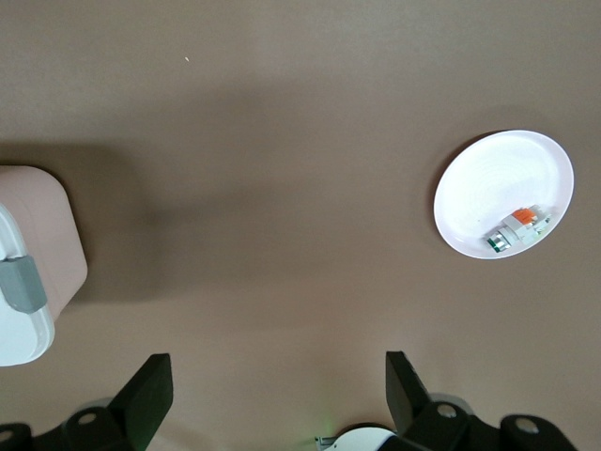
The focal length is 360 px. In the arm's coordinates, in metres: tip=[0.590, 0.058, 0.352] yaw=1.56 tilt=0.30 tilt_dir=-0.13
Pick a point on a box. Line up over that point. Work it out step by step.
Box: at (23, 243)
Where the gripper would land: (301, 164)
Gap right in the image ≈ -0.288 m
Gap up in the image ≈ -0.045 m
Image right, in the arm's axes = (cos(yaw), sin(yaw)) = (cos(1.56), sin(1.56)) = (0.011, 1.000)
Image up, in the arm's axes = (-sin(yaw), cos(yaw)) = (-1.000, 0.011)
Move = gap right · image right + gap up · image up = -0.288 · (0.011, 1.000) + (-0.045) · (-1.000, 0.011) = (0.042, -0.288) m
New position = tip + move = (0.590, 0.058) + (0.042, -0.288) = (0.632, -0.230) m
Distance to move = √(0.042² + (-0.288)²) = 0.291 m
Lined up before the move (within 0.02 m)? 0.291 ≥ 0.02, so no
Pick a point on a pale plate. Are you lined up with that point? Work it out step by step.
Pale plate: at (498, 179)
Where the gripper would land: (301, 164)
Gap right in the image ≈ 0.269 m
Gap up in the image ≈ -0.022 m
Image right, in the arm's axes = (cos(yaw), sin(yaw)) = (cos(1.56), sin(1.56)) = (0.011, 1.000)
Image up, in the arm's axes = (-sin(yaw), cos(yaw)) = (-1.000, 0.011)
Move = gap right · image right + gap up · image up = 0.269 · (0.011, 1.000) + (-0.022) · (-1.000, 0.011) = (0.025, 0.269) m
New position = tip + move = (0.590, 0.058) + (0.025, 0.269) = (0.615, 0.327) m
Distance to move = √(0.025² + 0.269²) = 0.270 m
Lined up (within 0.02 m)? 0.270 ≥ 0.02, so no
